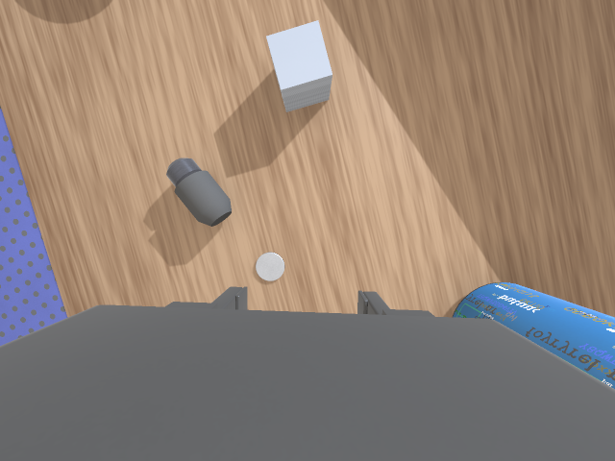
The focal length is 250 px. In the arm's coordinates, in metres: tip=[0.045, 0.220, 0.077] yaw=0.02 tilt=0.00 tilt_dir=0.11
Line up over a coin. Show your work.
Coin: at (270, 266)
Going straight down, the gripper lands at: (304, 287)
Offset right in the image ≈ -0.023 m
Offset up in the image ≈ 0.014 m
Image right, in the arm's axes = (cos(yaw), sin(yaw)) = (cos(0.02), sin(0.02)) = (1.000, 0.020)
Image up, in the arm's axes = (-sin(yaw), cos(yaw)) = (-0.020, 1.000)
Move = offset right × image right + offset up × image up = -0.023 × (1.000, 0.020) + 0.014 × (-0.020, 1.000) = (-0.023, 0.014) m
Target = tip + move = (0.045, 0.220) + (-0.023, 0.014) = (0.022, 0.234) m
Distance to move = √((-0.023)² + 0.014²) = 0.027 m
Lined up before the move (within 0.02 m)? 0.027 ≥ 0.02, so no
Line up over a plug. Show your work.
Plug: at (199, 192)
Going straight down, the gripper lands at: (304, 287)
Offset right in the image ≈ -0.061 m
Offset up in the image ≈ 0.060 m
Image right, in the arm's axes = (cos(yaw), sin(yaw)) = (cos(0.02), sin(0.02)) = (1.000, 0.020)
Image up, in the arm's axes = (-sin(yaw), cos(yaw)) = (-0.020, 1.000)
Move = offset right × image right + offset up × image up = -0.061 × (1.000, 0.020) + 0.060 × (-0.020, 1.000) = (-0.062, 0.059) m
Target = tip + move = (0.045, 0.220) + (-0.062, 0.059) = (-0.017, 0.279) m
Distance to move = √((-0.062)² + 0.059²) = 0.086 m
Lined up before the move (within 0.02 m)? 0.086 ≥ 0.02, so no
